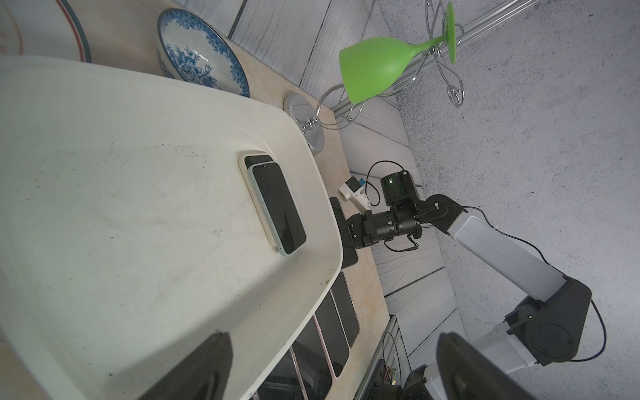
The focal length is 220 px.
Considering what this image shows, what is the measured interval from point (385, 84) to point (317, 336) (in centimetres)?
43.0

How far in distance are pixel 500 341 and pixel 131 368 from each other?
1.670 ft

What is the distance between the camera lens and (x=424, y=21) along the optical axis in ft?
1.84

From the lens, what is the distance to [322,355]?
40.6cm

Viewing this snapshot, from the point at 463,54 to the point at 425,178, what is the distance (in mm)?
346

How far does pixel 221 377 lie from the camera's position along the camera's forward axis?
8.3 cm

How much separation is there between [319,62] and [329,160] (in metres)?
0.24

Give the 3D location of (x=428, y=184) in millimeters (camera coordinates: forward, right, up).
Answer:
(727, 328, 83)

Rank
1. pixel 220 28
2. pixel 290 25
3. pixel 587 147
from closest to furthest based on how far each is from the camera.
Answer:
1. pixel 220 28
2. pixel 290 25
3. pixel 587 147

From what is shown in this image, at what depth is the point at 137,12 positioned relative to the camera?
280 mm

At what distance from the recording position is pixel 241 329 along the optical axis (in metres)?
0.28

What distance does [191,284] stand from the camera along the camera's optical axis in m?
0.25

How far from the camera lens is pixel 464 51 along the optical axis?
648 millimetres

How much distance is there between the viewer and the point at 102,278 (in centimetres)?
19.0

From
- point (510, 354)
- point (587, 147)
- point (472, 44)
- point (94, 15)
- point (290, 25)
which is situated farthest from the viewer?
point (472, 44)

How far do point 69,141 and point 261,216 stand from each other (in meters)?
0.21

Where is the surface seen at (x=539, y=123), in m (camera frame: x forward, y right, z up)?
(0.585, 0.554, 0.219)

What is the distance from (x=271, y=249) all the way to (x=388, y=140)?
56.9cm

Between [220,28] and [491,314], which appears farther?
[491,314]

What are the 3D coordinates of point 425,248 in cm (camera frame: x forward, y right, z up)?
(74.7, 32.4, -11.3)

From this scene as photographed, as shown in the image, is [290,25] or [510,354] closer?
[510,354]

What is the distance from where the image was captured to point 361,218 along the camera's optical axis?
44.9 centimetres

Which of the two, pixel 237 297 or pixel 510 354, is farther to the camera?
pixel 510 354
